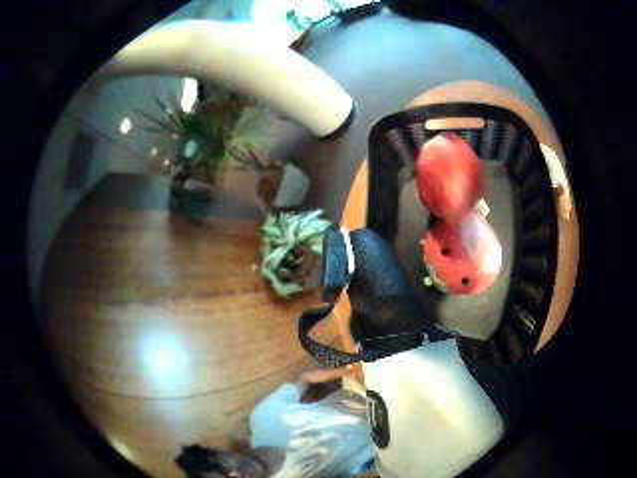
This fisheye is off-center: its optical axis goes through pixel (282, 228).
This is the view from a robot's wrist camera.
**How far does the camera sit from the point at (285, 253) (cm)? Round it.**
103 cm

